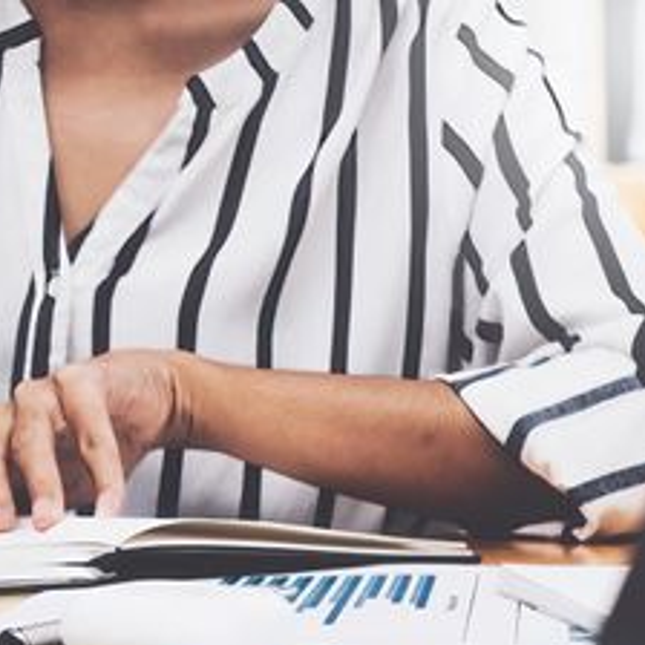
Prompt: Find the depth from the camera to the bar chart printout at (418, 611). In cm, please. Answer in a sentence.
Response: It's roughly 73.8 cm from the lens.

